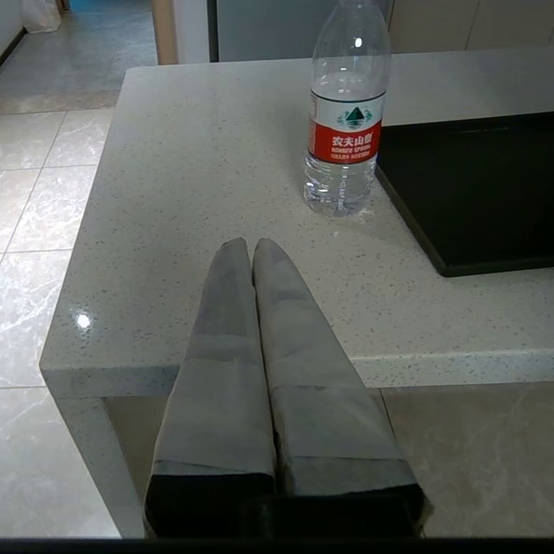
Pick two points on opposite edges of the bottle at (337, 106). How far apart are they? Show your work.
Actual size ≈ 6.0 cm
Edge pixels: (311, 105), (382, 110)
Size in the image = sqrt((382 - 311)^2 + (110 - 105)^2) = 71 px
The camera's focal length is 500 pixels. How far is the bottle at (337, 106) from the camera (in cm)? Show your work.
Distance = focal length * actual size / size in the image = 500 * 6.0 / 71 = 42.3 cm
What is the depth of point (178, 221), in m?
0.507
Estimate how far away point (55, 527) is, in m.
1.164
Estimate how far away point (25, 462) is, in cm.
130.1
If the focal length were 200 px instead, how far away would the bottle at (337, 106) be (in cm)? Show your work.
Distance = focal length * actual size / size in the image = 200 * 6.0 / 71 = 16.9 cm
